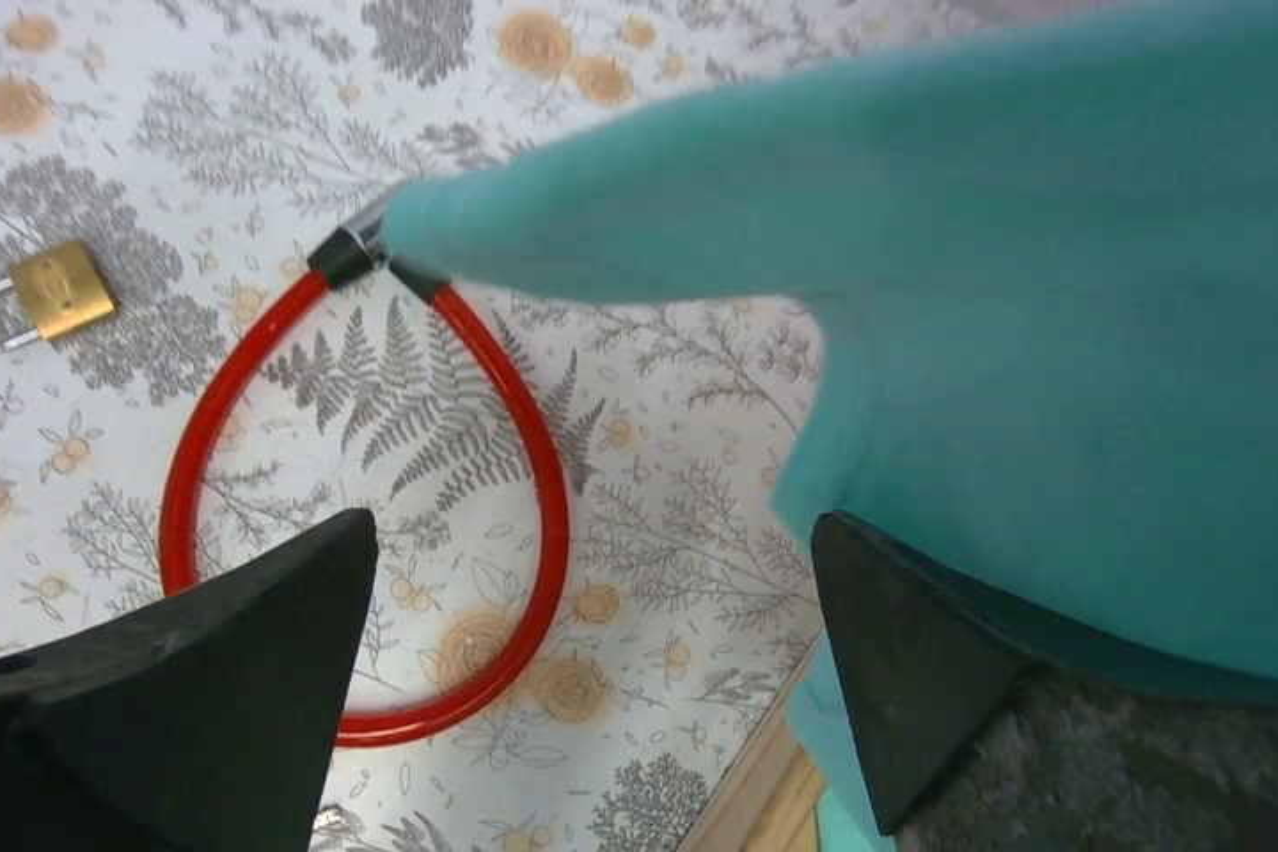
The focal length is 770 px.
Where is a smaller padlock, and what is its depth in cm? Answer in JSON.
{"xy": [55, 279], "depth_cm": 32.5}
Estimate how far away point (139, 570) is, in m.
0.319
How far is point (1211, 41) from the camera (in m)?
0.072
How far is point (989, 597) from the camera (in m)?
0.099
